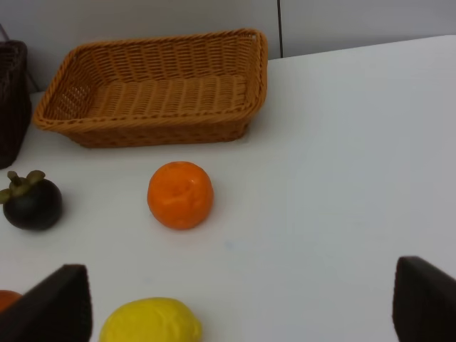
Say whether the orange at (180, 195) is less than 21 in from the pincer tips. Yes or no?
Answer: Yes.
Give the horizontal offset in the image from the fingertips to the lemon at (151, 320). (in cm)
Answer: 5.9 left
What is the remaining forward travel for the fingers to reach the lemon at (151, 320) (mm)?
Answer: 175
